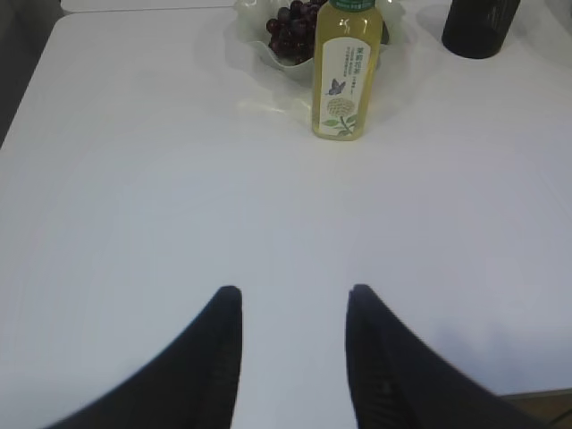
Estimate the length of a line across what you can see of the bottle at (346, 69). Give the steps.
Real size ≈ 5.7 cm
Endpoints: (315, 67), (374, 71)
Apparent size = √((374 − 315)² + (71 − 67)²) = 59 px
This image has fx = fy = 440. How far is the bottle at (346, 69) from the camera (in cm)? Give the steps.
Distance from the camera = focal length × real size ÷ apparent size = 440 × 5.7 ÷ 59 = 42.5 cm
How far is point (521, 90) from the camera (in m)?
0.55
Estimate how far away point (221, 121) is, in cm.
51.6
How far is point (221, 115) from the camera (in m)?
0.52
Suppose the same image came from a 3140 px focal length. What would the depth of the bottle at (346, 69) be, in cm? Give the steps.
Distance from the camera = focal length × real size ÷ apparent size = 3140 × 5.7 ÷ 59 = 303.4 cm
